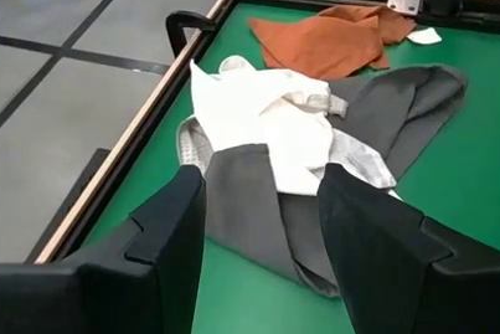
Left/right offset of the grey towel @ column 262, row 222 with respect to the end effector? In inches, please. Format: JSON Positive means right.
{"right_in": 1.3}
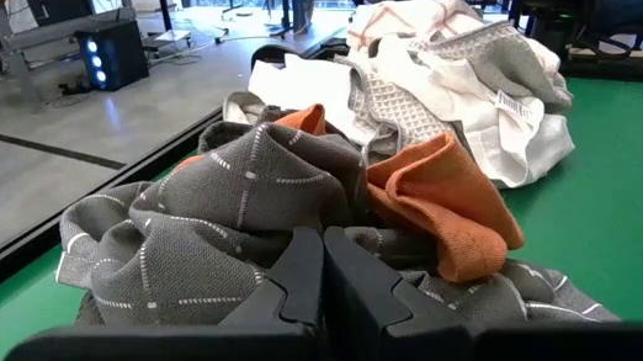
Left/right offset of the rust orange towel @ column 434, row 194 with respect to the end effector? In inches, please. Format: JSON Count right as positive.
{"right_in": 1.6}
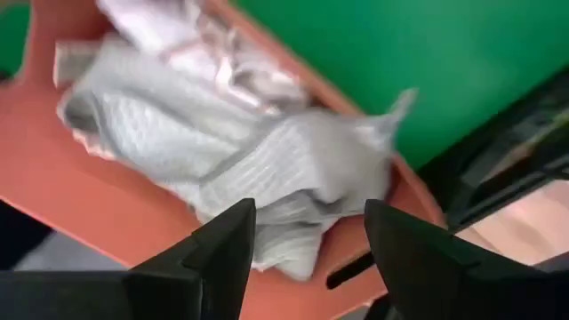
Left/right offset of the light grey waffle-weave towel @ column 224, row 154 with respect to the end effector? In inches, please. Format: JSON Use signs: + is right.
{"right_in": -2.1}
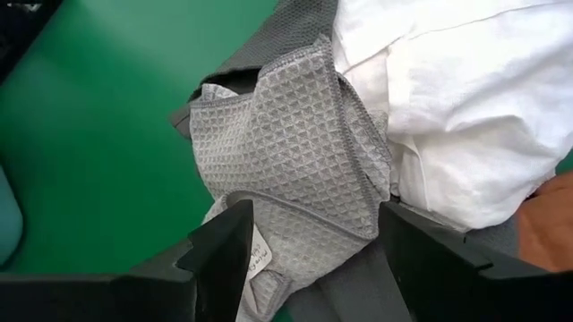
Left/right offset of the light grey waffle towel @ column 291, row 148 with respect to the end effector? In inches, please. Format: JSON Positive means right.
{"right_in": -0.4}
